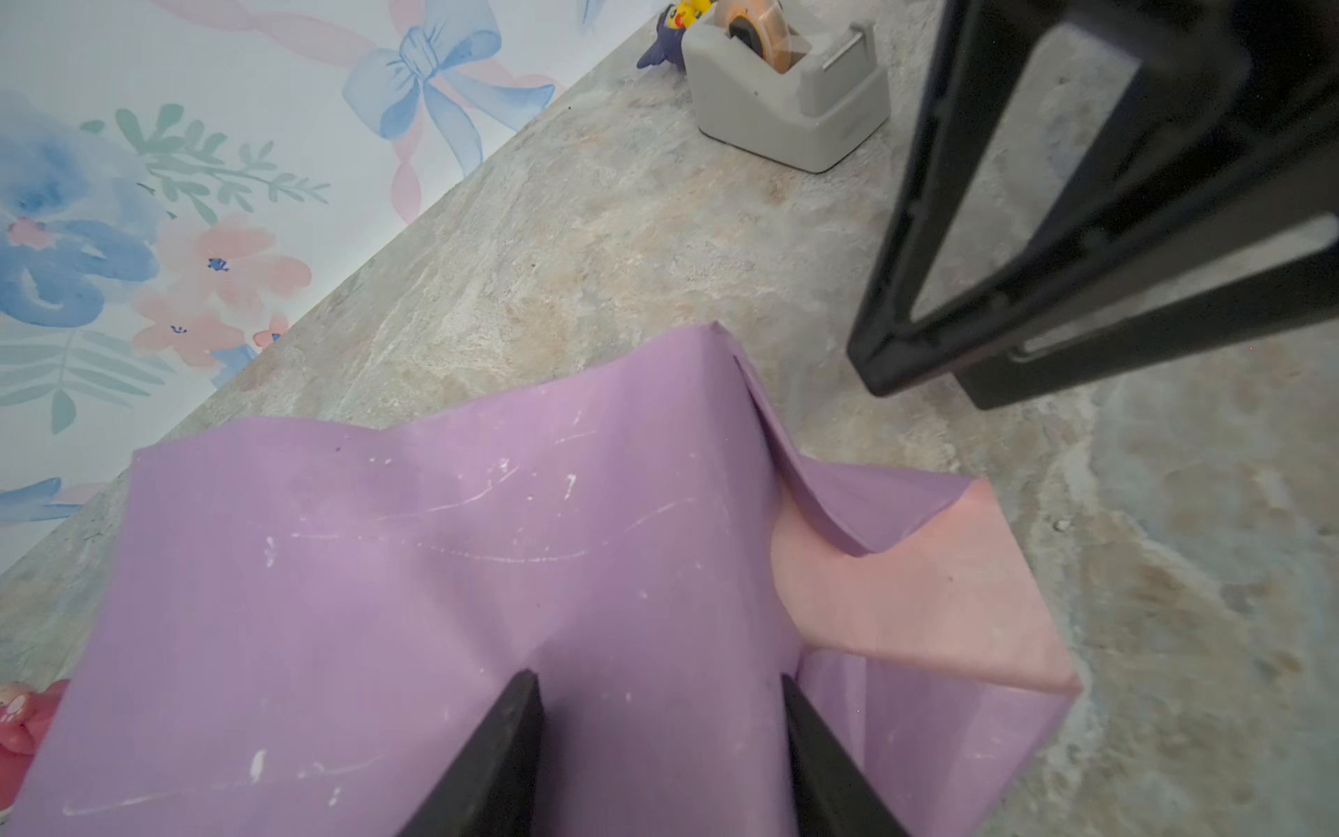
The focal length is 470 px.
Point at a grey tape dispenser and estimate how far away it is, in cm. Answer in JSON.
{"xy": [790, 109], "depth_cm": 23.8}
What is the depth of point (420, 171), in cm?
44.4
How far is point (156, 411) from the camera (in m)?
0.44
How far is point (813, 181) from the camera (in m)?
0.25
